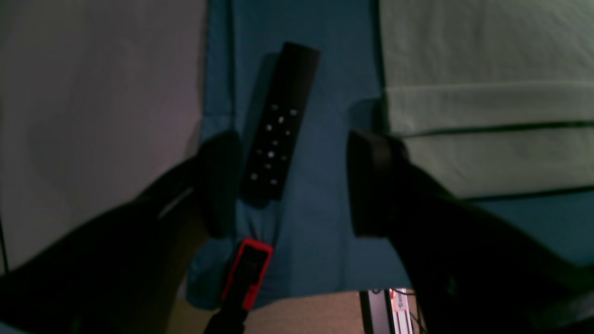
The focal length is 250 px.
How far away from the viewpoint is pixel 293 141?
22.8cm

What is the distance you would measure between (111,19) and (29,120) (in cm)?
12.9

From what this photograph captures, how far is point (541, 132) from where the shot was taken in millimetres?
243

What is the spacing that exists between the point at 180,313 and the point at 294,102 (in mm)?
211

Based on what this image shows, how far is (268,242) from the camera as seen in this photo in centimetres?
22.6

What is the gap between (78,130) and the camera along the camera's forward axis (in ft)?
0.790

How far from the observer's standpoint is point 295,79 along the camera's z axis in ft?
0.777

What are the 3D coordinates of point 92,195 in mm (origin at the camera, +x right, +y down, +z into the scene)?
(-193, 25, 231)

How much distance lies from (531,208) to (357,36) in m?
0.236

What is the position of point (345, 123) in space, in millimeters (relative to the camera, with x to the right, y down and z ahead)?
(42, -44, 245)

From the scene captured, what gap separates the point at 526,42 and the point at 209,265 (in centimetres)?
38.4

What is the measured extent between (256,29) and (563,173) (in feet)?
1.089

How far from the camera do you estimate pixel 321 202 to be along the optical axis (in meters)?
0.233

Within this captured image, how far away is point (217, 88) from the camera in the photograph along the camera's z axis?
248 mm

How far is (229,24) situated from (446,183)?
0.874 feet

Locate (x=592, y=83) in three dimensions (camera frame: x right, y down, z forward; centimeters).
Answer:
(29.9, -8.8, 25.2)

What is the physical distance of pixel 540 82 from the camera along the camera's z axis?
25.0 cm

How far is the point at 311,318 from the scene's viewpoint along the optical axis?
0.218 metres
